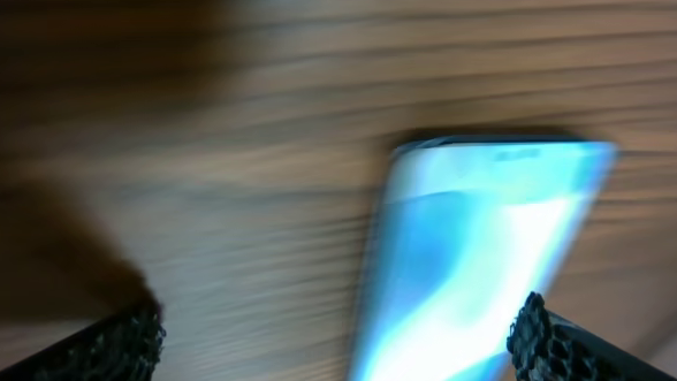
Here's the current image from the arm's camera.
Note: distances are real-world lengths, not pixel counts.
Determine the distance from pixel (457,54) to pixel (516,68).
21 mm
camera to pixel (457,54) longer than camera to pixel (491,349)?
no
Please report the distance between the lens and pixel (138,275).
91 mm
Is pixel (396,153) located more distant from the camera compared to pixel (365,305)?
no
Under 70 mm from the camera, pixel (516,68)?
no
Depth of pixel (416,59) from the viewer?
89 mm
